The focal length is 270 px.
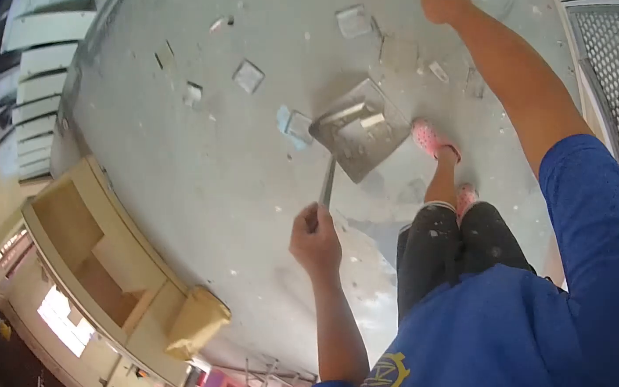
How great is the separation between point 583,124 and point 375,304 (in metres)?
1.808

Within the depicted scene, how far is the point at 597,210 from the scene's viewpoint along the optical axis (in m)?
0.105

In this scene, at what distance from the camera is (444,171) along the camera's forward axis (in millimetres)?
933

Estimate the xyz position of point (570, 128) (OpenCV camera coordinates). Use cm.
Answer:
(22.8, -6.4, 15.1)

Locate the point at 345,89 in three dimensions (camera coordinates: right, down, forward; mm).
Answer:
(133, -426, 1044)

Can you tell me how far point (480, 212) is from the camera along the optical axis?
726 mm

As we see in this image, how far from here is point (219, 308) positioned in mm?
2378

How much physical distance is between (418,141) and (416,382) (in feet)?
3.214

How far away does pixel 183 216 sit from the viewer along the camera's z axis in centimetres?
179.4

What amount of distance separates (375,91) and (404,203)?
542 mm

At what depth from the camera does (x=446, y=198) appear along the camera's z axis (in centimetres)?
85.5

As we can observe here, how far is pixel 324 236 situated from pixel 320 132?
2.799 ft

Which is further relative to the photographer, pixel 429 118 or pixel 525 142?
pixel 429 118

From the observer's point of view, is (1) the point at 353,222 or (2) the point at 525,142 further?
(1) the point at 353,222

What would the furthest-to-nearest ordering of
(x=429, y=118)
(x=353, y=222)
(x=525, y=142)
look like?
(x=353, y=222), (x=429, y=118), (x=525, y=142)

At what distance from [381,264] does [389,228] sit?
0.303m

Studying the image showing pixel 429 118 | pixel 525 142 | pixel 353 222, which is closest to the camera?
pixel 525 142

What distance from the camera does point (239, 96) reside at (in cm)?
122.9

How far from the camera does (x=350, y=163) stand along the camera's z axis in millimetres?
1184

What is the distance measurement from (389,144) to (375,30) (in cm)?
48.6

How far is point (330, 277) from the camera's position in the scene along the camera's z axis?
388 millimetres

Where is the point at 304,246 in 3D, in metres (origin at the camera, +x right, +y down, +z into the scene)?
(-0.008, 0.077, 0.394)
